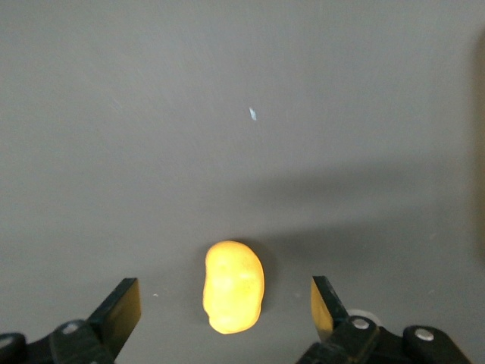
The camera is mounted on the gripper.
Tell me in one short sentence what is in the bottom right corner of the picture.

It is a black gripper finger with a yellow inner face.

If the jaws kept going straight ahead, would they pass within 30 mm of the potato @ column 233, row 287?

No

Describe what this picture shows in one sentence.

A lumpy, rounded yellow object lies on a plain grey surface, with the two black and yellow fingers of a gripper reaching in from the bottom corners.

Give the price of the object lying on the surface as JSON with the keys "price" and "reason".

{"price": null, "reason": "The photo has no price tag or label, so the price can't be told from it."}

